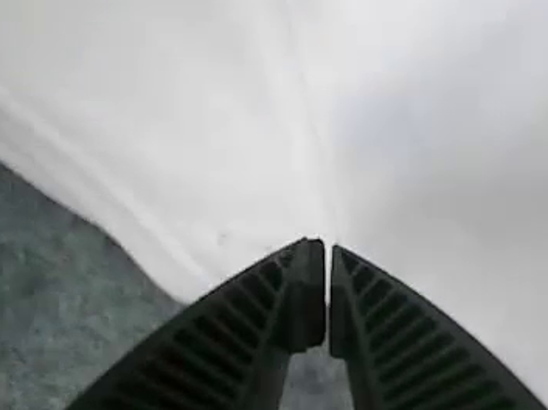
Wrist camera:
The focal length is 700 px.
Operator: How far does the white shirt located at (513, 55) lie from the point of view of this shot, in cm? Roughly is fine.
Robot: Close to 14 centimetres.
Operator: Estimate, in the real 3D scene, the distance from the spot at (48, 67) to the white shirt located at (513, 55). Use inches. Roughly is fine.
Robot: About 4 inches, straight-line.
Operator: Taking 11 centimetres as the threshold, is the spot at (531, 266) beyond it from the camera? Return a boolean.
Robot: True
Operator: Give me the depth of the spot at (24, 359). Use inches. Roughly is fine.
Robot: Close to 8 inches.
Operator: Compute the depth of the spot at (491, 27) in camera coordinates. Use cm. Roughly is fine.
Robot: 14 centimetres, roughly.
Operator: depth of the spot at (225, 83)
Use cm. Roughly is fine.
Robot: 15 centimetres from the camera.
